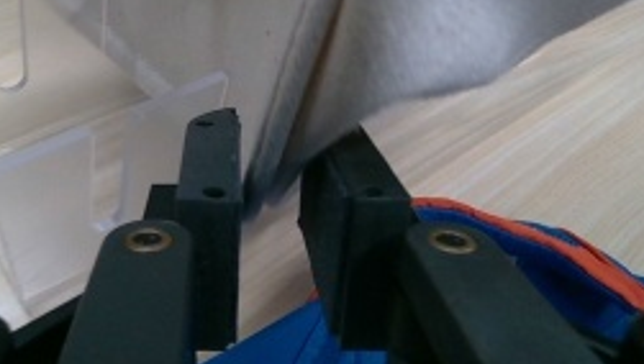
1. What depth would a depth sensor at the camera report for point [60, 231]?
14 cm
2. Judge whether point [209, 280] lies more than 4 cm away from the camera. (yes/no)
Yes
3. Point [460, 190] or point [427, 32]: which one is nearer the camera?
Point [427, 32]
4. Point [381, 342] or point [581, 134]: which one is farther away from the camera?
Point [581, 134]
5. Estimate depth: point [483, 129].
26 cm
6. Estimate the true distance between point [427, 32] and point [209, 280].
5 cm
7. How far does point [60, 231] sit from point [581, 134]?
24 cm
